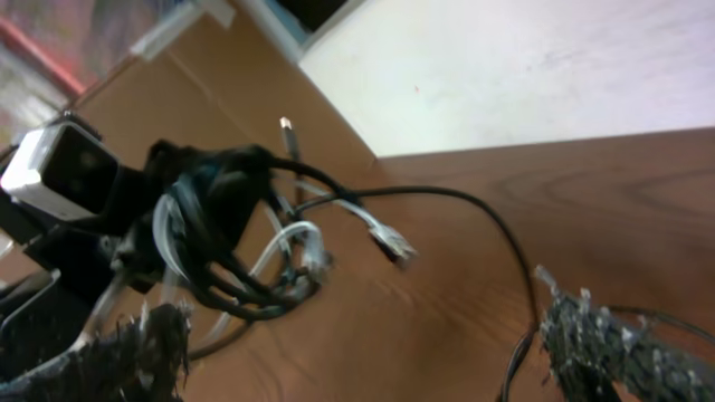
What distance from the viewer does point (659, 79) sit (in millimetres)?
424

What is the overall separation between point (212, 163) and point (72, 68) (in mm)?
801

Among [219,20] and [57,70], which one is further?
[219,20]

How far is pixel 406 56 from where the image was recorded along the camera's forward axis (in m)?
0.676

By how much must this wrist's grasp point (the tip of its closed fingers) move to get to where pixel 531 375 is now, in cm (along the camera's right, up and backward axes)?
(18.0, -14.5, -27.0)

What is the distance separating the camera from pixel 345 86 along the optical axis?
2.968ft

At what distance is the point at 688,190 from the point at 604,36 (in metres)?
0.199

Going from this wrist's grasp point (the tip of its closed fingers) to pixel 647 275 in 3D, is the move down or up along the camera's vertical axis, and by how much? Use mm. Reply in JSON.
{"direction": "down", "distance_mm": 41}

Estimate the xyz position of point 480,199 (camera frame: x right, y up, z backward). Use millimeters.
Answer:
(218, -1, -622)

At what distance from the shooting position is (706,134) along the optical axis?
16.65 inches

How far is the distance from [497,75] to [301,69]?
0.576 metres

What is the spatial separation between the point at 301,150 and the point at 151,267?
0.794 meters

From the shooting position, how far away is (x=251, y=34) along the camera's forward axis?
92.2 centimetres

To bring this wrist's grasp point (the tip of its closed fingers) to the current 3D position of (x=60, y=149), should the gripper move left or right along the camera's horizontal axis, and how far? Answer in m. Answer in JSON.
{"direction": "left", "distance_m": 0.155}

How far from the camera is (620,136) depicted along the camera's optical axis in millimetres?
509

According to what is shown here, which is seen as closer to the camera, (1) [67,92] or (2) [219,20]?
(1) [67,92]

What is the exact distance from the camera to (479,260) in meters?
0.523

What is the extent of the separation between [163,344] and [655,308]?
41.5cm

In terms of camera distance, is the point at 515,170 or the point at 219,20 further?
the point at 219,20

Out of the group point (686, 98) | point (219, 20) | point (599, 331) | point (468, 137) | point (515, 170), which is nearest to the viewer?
point (599, 331)

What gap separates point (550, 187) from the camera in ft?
1.751

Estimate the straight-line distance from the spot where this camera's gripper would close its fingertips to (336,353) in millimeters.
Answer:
540

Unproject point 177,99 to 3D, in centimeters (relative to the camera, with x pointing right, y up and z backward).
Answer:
(-42.0, 23.5, -85.5)

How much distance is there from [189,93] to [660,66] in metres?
0.881

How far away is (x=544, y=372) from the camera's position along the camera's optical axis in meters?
0.358

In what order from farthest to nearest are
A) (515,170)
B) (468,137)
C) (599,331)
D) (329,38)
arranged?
(329,38), (468,137), (515,170), (599,331)

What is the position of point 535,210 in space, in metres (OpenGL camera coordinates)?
(0.262, -0.017, -0.520)
